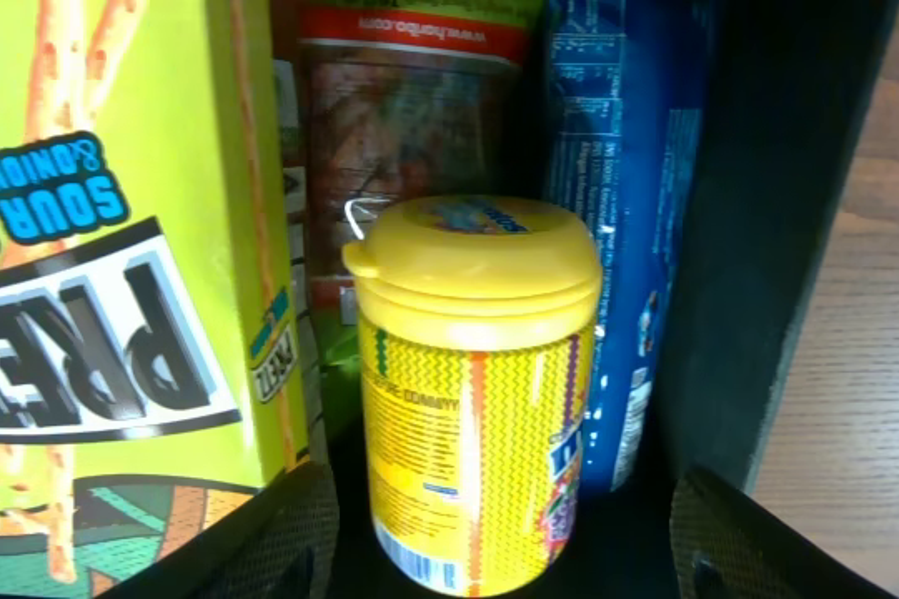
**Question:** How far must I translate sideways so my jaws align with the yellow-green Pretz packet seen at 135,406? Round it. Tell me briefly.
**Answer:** About 7 cm left, I think.

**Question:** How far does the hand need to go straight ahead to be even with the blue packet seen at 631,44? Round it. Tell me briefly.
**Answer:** 7 cm.

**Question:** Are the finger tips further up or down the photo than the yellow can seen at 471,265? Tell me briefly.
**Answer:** In the photo, the finger tips appear further down.

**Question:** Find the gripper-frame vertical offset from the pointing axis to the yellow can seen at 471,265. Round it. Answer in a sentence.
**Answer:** In the gripper's frame, the vertical correction needed to align with the yellow can seen at 471,265 is 3 cm up.

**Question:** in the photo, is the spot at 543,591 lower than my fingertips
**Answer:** Yes.

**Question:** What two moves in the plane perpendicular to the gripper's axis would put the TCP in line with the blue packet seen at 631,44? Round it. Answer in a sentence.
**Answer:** The gripper should go 3 cm right and 7 cm up.

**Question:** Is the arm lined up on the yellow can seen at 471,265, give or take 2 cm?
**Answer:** no

